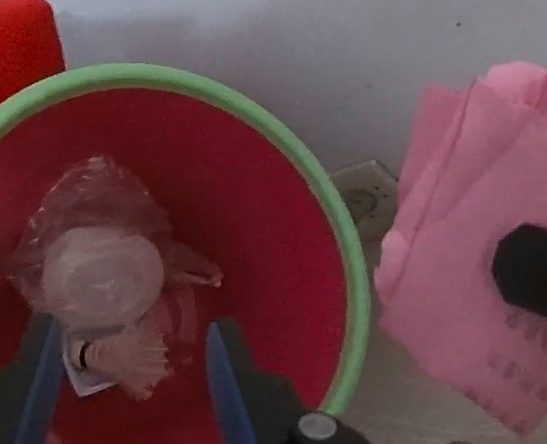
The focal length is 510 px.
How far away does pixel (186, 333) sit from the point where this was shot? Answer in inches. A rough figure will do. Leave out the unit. 18
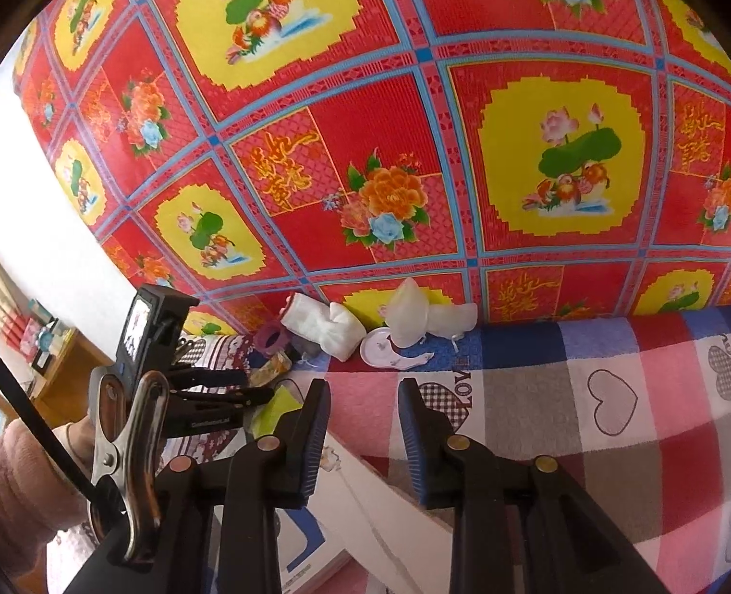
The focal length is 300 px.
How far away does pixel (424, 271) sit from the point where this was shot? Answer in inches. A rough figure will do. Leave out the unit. 9
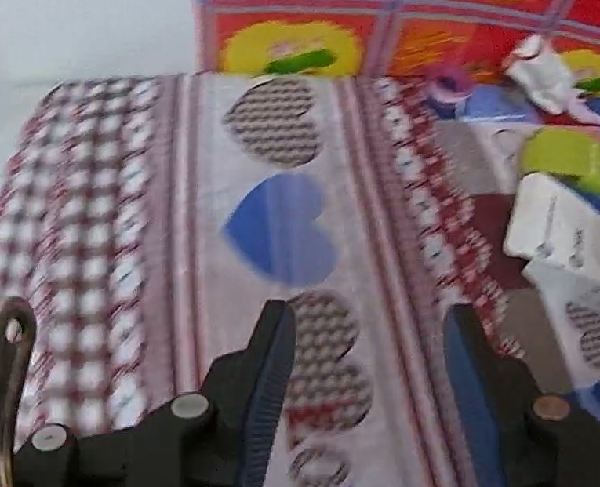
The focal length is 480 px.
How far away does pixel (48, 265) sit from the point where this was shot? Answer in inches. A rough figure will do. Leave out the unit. 11
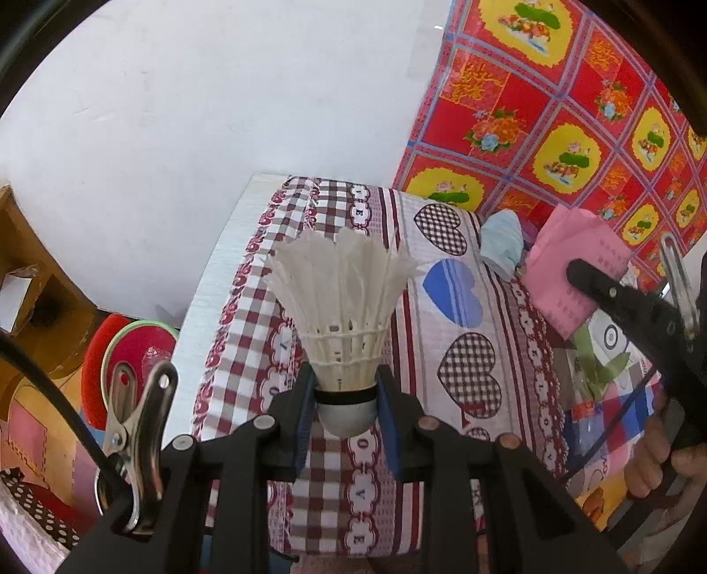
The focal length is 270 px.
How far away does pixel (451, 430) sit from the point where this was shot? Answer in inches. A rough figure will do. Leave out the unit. 3
